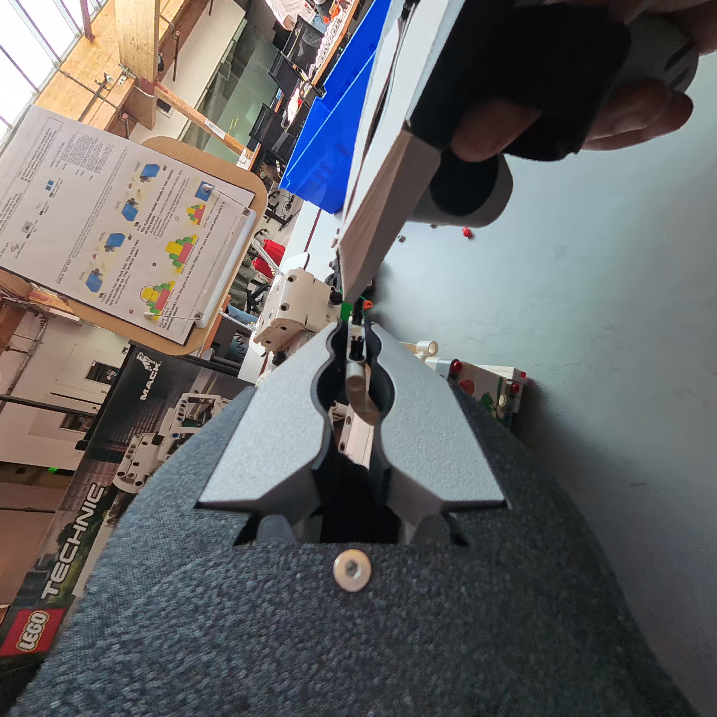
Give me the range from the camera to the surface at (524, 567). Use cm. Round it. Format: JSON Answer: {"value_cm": 5}
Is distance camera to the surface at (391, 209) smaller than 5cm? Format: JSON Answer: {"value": false}
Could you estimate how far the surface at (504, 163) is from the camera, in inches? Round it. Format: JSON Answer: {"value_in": 4}
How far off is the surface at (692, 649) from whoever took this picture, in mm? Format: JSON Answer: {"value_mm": 96}
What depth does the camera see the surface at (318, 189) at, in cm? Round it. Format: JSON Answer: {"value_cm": 51}
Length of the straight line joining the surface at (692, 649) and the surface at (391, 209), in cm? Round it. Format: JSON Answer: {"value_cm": 17}
